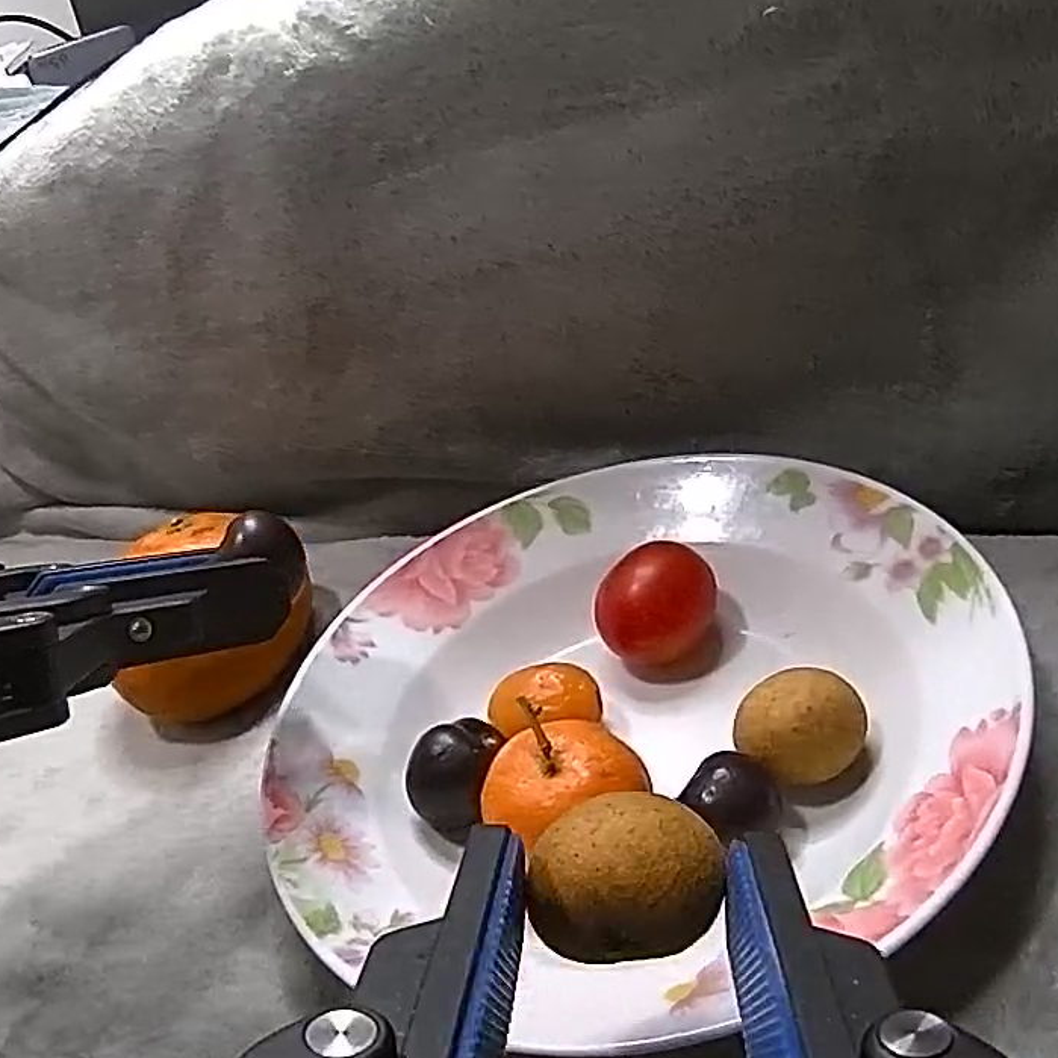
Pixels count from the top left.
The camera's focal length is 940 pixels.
In terms of width, is the red tomato at 654,604 larger than 2 cm? Write 1 for yes and 0 for no.
1

As the frame is displayed, does the brown fruit at 621,878 sit down or up from the red tomato at 654,604?
down

Moving the brown fruit at 621,878 so it sits at the floral white plate at 848,577: farther from the camera, or closer to the camera?
farther

Across the image, toward the floral white plate at 848,577, which way does the red tomato at 654,604 need to go? Left or right?
right

The floral white plate at 848,577 stays where it is. Does the brown fruit at 621,878 need to be moved left or right to reach it?
right

